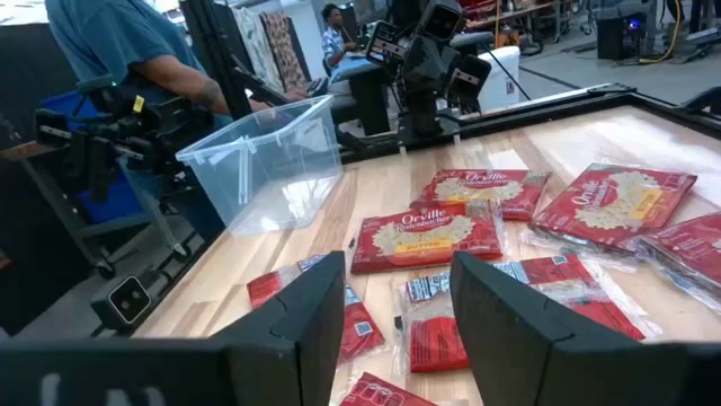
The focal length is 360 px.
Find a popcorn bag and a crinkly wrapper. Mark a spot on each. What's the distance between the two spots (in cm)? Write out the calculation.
Popcorn bag: at (459, 186), depth ≈ 50.9 cm
Crinkly wrapper: at (620, 202), depth ≈ 38.2 cm
Offset in the image plane ≈ 14.1 cm
Depth offset = 50.9 - 38.2 = 12.7 cm
Straight-line distance = √(offset in the image plane² + depth offset²) = √(14.1² + 12.7²) = 19.0 cm
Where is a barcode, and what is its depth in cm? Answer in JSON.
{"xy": [364, 328], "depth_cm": 31.5}
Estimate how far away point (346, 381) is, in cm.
27.3
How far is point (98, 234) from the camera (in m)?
2.963
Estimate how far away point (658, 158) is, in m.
0.466
